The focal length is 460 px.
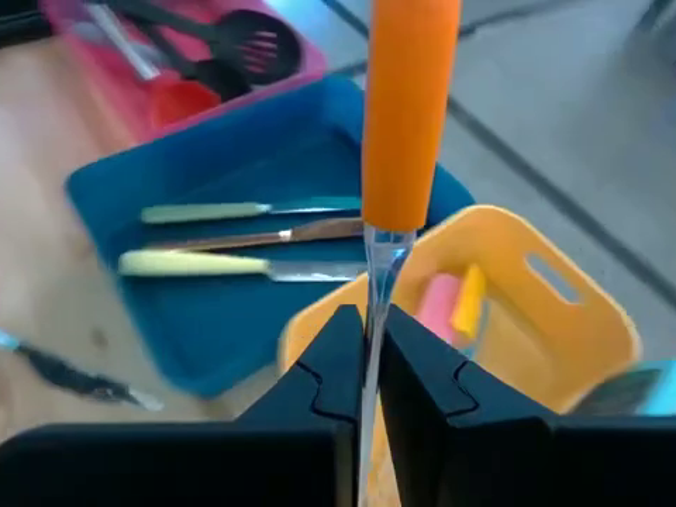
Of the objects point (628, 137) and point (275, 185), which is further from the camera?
point (628, 137)

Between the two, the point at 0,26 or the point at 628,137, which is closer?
the point at 0,26

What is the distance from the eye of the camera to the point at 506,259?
1.134ft

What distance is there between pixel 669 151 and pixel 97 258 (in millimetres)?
2242

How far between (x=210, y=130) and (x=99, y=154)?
12.7cm

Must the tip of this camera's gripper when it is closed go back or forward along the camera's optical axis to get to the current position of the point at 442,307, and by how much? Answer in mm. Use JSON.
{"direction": "forward", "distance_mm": 239}

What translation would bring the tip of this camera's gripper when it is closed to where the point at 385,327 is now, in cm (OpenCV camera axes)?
(0.0, -0.3, -1.7)

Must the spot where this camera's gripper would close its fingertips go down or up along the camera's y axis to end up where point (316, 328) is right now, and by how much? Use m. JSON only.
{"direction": "down", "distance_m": 0.028}

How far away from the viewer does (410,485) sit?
3.07 inches

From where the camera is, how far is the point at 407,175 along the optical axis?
7.5 cm

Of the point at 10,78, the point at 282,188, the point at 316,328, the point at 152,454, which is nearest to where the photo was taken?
the point at 152,454

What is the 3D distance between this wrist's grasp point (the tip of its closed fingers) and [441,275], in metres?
0.265

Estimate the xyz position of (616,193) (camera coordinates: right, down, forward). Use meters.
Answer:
(1.049, -0.226, 1.732)

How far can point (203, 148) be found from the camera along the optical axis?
1.235 feet

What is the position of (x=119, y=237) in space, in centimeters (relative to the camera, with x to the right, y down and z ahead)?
(-17.6, -1.3, 36.5)

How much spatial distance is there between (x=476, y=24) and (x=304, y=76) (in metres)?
2.200

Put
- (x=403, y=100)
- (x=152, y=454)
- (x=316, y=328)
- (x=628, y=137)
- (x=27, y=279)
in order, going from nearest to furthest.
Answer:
(x=152, y=454)
(x=403, y=100)
(x=316, y=328)
(x=27, y=279)
(x=628, y=137)

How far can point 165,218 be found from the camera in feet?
1.224

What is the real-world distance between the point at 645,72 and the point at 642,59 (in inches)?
4.27

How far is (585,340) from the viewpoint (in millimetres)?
316

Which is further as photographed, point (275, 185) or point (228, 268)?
point (275, 185)

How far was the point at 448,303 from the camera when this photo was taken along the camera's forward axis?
35.1 cm

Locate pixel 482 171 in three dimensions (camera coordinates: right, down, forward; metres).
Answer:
(0.540, -0.309, 1.725)

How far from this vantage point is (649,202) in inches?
68.04

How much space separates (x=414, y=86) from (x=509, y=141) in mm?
1927

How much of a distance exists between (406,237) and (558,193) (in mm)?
1821

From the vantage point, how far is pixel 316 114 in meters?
0.432
